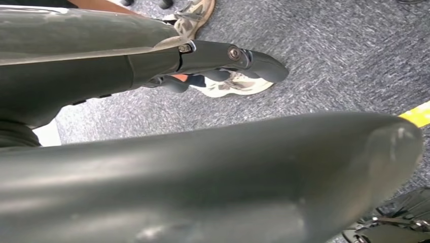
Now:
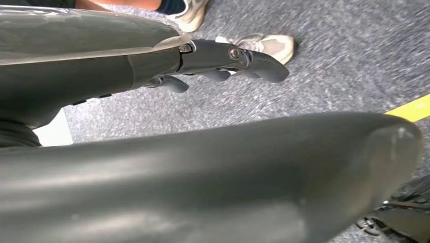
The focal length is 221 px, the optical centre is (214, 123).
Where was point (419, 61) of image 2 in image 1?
[392, 82]
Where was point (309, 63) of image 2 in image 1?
[293, 84]
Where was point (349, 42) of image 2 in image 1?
[328, 65]
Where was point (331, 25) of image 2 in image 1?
[311, 50]
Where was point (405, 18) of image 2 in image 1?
[375, 44]
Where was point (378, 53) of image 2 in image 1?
[354, 75]
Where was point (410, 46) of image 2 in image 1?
[383, 69]
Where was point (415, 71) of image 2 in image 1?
[390, 91]
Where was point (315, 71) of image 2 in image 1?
[299, 92]
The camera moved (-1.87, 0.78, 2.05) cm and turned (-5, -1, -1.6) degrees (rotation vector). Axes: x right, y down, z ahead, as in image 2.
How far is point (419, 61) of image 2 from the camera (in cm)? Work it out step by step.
Same point in image 1: (392, 82)
Lens distortion: small
Without the rotation = (392, 82) rotated by (5, 1, 1.6) degrees = (403, 66)
Shift in x = 403 - 419 = -16 px
Pixels from centre = 403 - 214 = 189 px
Depth = (focal length * move right - pixels from centre * move ahead) / shift = (221 * (-1.87) - 189 * 2.05) / (-16) = (-413.27 - 387.45) / (-16) = -800.72 / (-16) = 50.0 cm
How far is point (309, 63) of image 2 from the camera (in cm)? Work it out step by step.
Same point in image 1: (293, 84)
Lens distortion: small
Without the rotation = (293, 84) rotated by (5, 1, 1.6) degrees = (300, 66)
Shift in x = 300 - 309 = -9 px, too small to triangulate
Depth by eye: about 64.3 cm
